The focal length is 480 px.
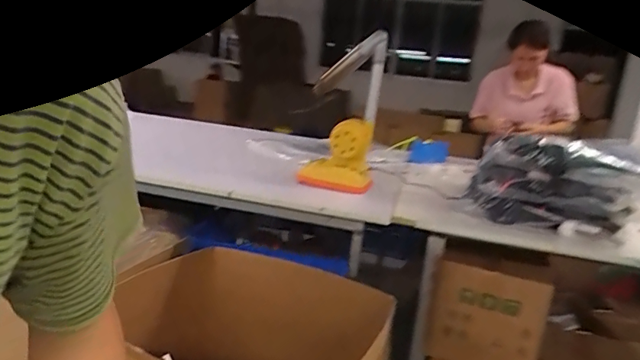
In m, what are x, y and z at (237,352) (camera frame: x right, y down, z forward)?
(-0.229, 0.483, 1.329)

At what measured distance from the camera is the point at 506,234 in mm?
1313

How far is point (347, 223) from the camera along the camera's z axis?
1.37 m

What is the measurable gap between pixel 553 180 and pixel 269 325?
0.86m

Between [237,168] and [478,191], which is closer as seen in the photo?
[478,191]

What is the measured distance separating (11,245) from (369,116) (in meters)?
1.34

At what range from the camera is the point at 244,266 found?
1.45 m

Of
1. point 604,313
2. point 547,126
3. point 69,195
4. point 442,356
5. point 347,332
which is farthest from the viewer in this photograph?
point 547,126

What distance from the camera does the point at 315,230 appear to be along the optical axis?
2.48 m

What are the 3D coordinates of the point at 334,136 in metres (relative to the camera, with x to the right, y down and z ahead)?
(0.049, -0.141, 1.549)

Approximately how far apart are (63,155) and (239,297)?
1216mm

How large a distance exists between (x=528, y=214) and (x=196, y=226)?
1152 mm

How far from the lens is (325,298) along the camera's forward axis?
1363 mm

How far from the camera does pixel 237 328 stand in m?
1.37

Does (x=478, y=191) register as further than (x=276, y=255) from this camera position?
No

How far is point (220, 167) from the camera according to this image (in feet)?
7.38

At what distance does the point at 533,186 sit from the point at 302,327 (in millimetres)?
730

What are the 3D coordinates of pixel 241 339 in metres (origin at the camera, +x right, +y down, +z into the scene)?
(-0.223, 0.455, 1.352)

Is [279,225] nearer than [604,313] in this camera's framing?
No

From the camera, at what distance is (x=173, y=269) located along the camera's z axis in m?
1.40

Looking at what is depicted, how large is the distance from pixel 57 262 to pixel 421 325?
1.34 metres

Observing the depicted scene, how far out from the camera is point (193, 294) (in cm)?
138.8

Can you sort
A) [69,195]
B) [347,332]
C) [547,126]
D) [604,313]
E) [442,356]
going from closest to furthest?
1. [69,195]
2. [347,332]
3. [442,356]
4. [604,313]
5. [547,126]
